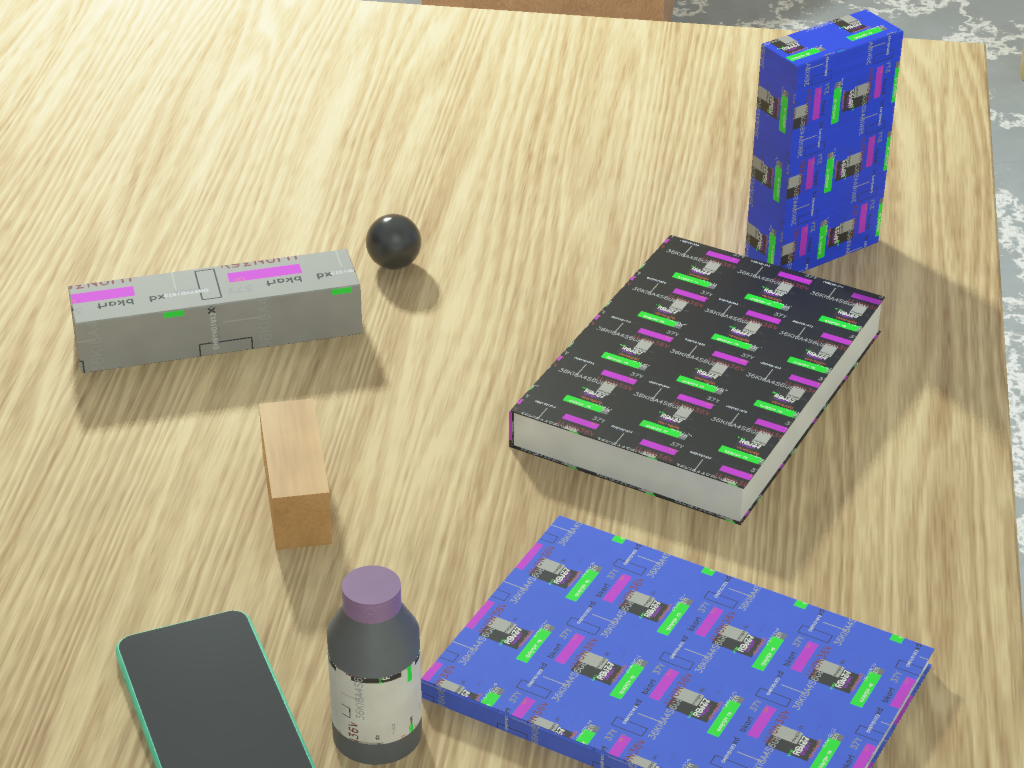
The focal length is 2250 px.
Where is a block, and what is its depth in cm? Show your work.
Position in the image: (295, 474)
Opposite edges: (266, 477), (325, 469)
Apparent span = √((325 - 266)² + (477 - 469)²) = 60 px
Physical span ≈ 3.4 cm
Distance from the camera = focal length × physical span / apparent span = 2250 × 3.4 / 60 = 127.5 cm
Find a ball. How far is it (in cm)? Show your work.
Position in the image: (393, 241)
Opposite edges: (394, 214), (394, 269)
Apparent span = 269 - 214 = 55 px
Physical span ≈ 3.8 cm
Distance from the camera = focal length × physical span / apparent span = 2250 × 3.8 / 55 = 155.5 cm
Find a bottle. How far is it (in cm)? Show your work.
Position in the image: (374, 669)
Opposite edges: (328, 666), (420, 663)
Apparent span = √((420 - 328)² + (666 - 663)²) = 92 px
Physical span ≈ 4.7 cm
Distance from the camera = focal length × physical span / apparent span = 2250 × 4.7 / 92 = 114.9 cm
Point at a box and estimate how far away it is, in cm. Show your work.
Position in the image: (822, 141)
Opposite edges: (806, 269), (834, 20)
Apparent span = √((834 - 806)² + (269 - 20)²) = 251 px
Physical span ≈ 17.4 cm
Distance from the camera = focal length × physical span / apparent span = 2250 × 17.4 / 251 = 156.0 cm
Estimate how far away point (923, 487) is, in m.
1.375
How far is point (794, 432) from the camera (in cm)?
139.6
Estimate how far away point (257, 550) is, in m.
1.323
